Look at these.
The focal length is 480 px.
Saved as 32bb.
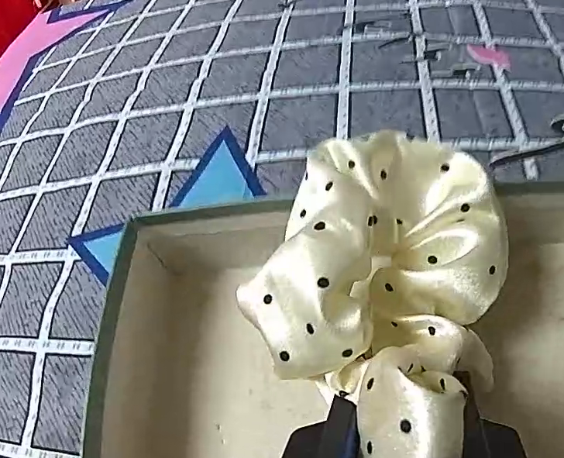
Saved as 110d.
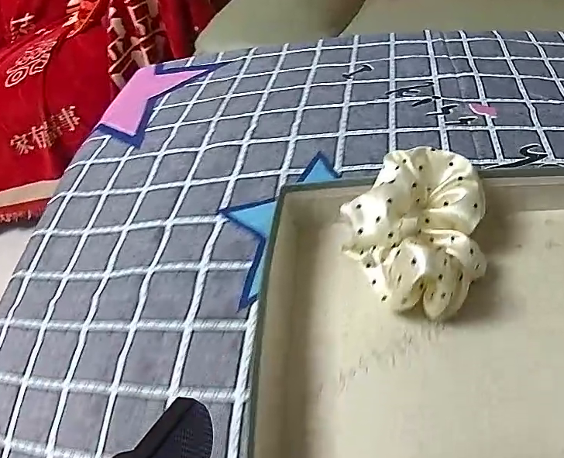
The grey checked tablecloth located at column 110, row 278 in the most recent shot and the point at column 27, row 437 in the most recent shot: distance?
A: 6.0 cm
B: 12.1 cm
B

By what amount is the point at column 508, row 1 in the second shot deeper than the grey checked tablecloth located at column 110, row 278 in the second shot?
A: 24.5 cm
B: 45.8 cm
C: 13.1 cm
B

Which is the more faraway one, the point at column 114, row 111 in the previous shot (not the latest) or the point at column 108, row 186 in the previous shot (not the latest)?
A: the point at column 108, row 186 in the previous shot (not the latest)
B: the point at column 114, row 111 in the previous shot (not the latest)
B

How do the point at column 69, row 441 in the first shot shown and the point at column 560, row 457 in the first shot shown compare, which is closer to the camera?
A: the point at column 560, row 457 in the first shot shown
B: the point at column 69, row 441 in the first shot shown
A

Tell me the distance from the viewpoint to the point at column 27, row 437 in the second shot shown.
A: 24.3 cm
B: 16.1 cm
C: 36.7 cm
A

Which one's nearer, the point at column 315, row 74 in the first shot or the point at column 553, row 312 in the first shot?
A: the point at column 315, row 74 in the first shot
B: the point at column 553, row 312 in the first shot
B

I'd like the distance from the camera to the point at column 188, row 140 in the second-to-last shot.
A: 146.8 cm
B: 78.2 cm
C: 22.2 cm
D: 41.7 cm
C

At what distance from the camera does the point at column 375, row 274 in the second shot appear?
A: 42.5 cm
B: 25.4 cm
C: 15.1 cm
B

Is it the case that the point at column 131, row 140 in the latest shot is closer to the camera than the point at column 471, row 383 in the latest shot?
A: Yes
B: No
B

